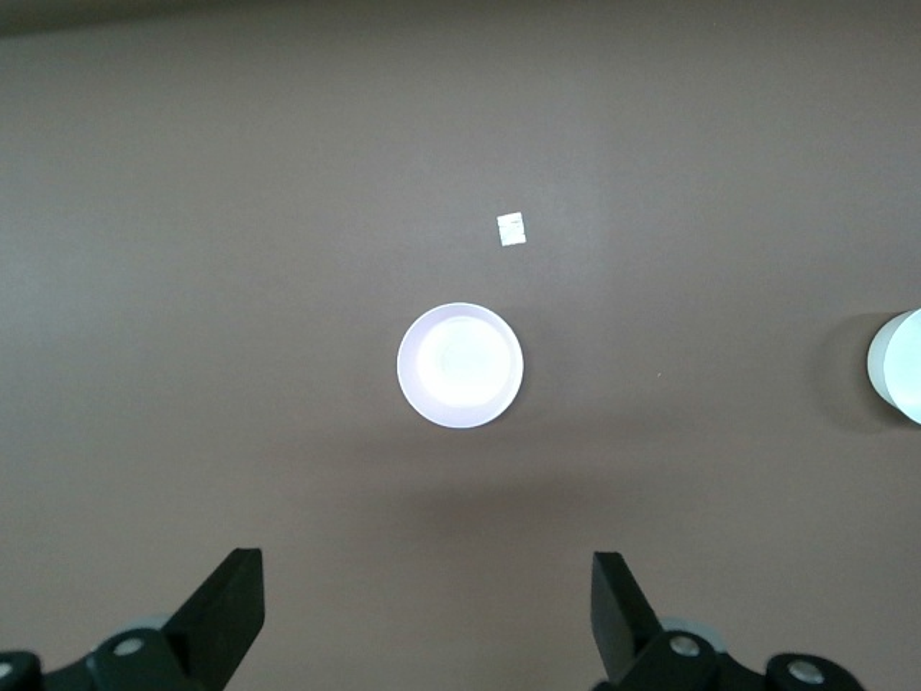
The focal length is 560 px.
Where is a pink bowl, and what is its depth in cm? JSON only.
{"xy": [458, 364], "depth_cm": 56.9}
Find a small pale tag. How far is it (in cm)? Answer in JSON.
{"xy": [511, 229], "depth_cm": 55.6}
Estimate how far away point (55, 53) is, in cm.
57.0
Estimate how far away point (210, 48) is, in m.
0.558
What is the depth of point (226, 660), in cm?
12.8
